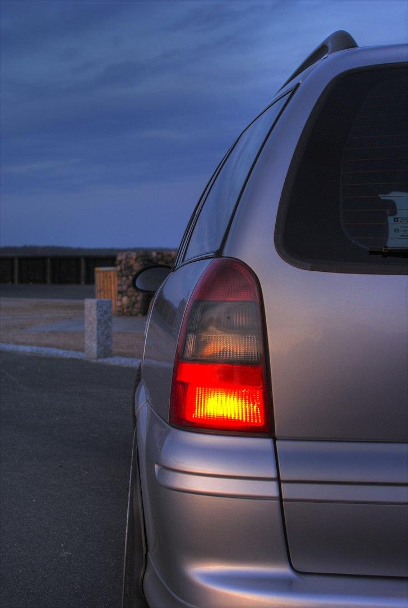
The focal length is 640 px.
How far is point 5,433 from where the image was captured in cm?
530

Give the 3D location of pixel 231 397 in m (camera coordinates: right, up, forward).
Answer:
(0.07, -0.23, 1.54)

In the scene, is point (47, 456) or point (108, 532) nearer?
point (108, 532)

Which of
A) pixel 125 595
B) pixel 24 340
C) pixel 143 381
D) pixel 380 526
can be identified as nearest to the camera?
pixel 380 526

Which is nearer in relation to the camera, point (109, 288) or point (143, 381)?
point (143, 381)

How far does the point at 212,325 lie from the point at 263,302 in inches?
5.6

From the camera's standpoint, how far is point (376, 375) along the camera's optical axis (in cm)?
146

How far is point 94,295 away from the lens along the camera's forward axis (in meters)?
31.0

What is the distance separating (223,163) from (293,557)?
1.73 m

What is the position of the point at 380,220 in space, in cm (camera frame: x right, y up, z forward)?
(44, 21, 161)

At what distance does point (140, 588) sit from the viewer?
1.77 meters

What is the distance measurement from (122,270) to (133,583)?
54.9ft

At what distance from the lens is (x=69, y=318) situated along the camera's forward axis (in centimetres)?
1773

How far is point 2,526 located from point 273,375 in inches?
101

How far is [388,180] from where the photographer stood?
1.64 meters

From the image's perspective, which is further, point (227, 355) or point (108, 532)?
point (108, 532)

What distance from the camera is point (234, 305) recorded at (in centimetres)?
156

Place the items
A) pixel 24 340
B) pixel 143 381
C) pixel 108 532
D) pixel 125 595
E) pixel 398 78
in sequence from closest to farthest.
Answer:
pixel 398 78 < pixel 125 595 < pixel 143 381 < pixel 108 532 < pixel 24 340

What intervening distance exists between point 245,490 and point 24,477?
3158mm

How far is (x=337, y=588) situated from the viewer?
141cm

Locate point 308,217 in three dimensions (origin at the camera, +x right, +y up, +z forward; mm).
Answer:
(259, 215, 1581)

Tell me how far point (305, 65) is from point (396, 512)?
156 centimetres

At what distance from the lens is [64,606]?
2.66 metres
